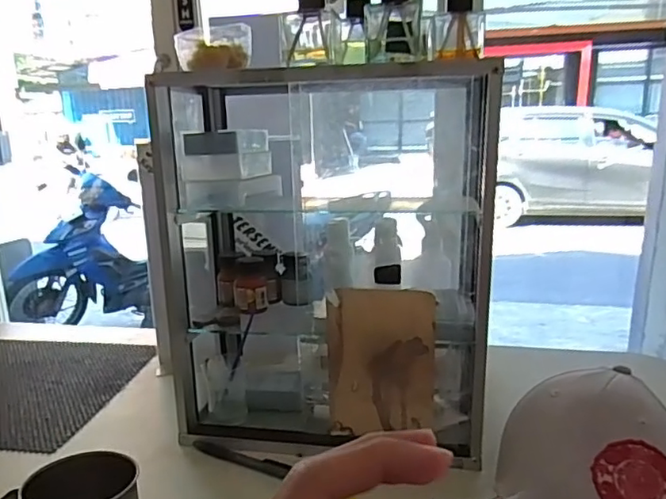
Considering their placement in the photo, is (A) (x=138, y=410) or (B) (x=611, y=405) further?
(A) (x=138, y=410)

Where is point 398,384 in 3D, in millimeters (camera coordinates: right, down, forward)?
(61, 128, 532)

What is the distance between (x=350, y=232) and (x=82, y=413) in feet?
1.227

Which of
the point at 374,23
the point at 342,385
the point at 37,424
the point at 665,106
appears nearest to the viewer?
the point at 374,23

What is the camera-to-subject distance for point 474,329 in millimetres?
510

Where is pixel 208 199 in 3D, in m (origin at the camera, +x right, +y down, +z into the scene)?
(-0.135, -0.052, 0.628)

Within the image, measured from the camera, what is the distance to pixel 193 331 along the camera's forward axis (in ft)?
1.917

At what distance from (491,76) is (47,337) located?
0.780 m

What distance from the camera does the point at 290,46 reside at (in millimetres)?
496

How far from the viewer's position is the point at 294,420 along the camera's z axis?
0.596 meters

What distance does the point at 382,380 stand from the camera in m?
0.533

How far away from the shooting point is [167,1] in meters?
1.642

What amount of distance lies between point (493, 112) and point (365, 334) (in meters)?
0.217

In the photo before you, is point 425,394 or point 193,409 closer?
point 425,394

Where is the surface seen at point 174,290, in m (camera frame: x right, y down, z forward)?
(-0.156, 0.041, 0.559)

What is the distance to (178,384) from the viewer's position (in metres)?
0.566

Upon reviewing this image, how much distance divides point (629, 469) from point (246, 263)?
1.320ft

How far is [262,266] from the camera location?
24.92 inches

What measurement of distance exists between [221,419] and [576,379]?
355 millimetres

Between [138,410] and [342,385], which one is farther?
[138,410]

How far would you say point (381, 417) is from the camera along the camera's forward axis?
0.538 meters

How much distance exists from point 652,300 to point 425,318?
1.745 m

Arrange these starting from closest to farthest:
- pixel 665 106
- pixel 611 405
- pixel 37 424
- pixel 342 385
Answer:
1. pixel 611 405
2. pixel 342 385
3. pixel 37 424
4. pixel 665 106
